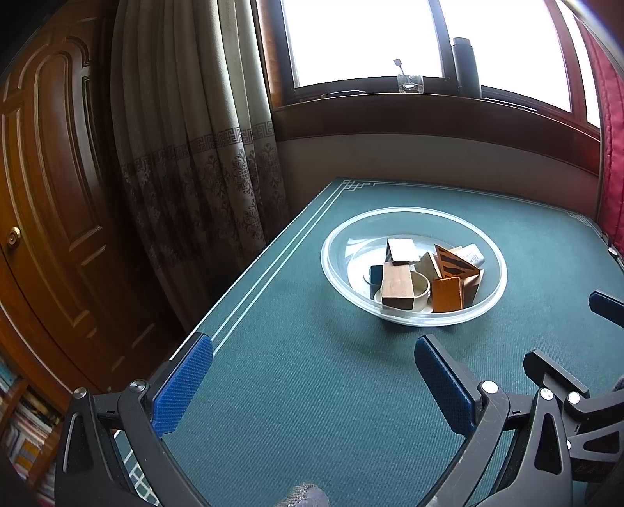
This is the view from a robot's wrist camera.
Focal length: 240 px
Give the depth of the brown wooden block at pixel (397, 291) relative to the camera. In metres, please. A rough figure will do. 0.19 metres
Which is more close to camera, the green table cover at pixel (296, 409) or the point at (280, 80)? The green table cover at pixel (296, 409)
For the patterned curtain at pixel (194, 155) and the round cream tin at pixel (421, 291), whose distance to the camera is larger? The patterned curtain
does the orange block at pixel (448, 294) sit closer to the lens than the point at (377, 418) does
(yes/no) No
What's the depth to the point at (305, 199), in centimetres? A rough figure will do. 75 centimetres
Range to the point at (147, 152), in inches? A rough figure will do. 24 inches
